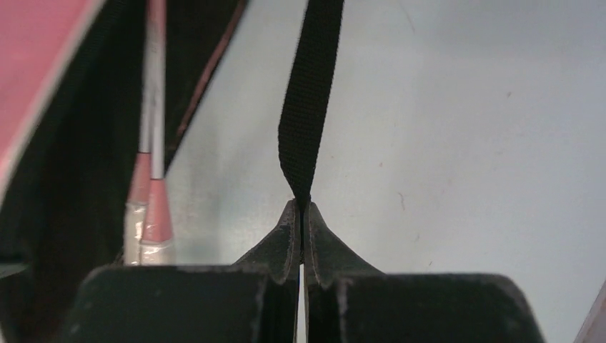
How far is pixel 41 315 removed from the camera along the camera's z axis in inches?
10.41

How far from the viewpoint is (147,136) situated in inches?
10.26

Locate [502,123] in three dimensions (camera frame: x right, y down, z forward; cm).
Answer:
(16.5, -4.1, 25.6)

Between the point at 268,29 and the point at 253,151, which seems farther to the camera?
the point at 253,151

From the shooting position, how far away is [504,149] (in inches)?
10.33

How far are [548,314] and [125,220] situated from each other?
0.423 m

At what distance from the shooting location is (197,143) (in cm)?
27.6

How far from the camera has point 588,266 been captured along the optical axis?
0.291 metres

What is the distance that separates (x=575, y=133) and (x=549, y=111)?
31 millimetres

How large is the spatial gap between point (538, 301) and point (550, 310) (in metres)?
0.018

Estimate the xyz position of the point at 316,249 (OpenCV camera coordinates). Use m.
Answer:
(0.003, 0.022, 0.087)

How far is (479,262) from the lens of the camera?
29.6cm

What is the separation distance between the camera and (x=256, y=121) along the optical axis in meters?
0.267

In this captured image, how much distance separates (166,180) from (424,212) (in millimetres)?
241

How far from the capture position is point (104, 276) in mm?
33

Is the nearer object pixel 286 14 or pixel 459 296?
pixel 459 296

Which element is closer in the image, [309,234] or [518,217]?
[309,234]
